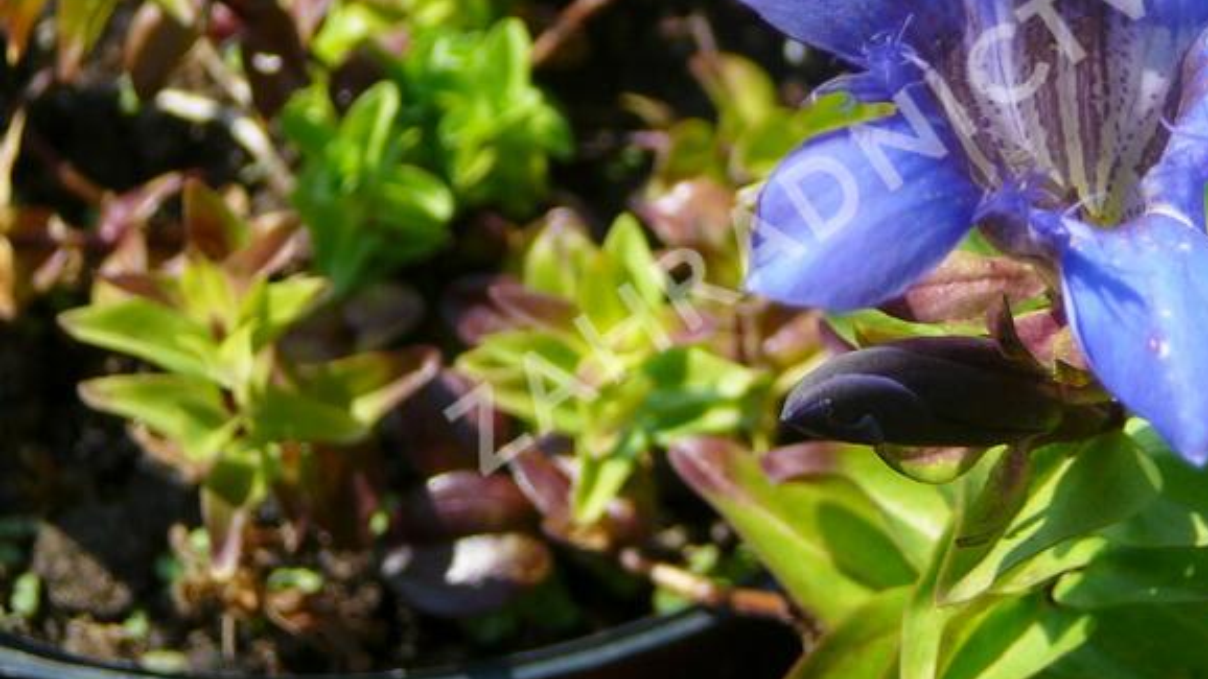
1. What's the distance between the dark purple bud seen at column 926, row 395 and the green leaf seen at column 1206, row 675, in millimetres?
69 millimetres
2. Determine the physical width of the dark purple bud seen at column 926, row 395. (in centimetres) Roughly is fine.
1 centimetre
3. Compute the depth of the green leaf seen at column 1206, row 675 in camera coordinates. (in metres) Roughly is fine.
0.41 metres
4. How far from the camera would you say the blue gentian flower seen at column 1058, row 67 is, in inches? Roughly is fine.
15 inches
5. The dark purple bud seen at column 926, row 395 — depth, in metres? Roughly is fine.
0.36 metres
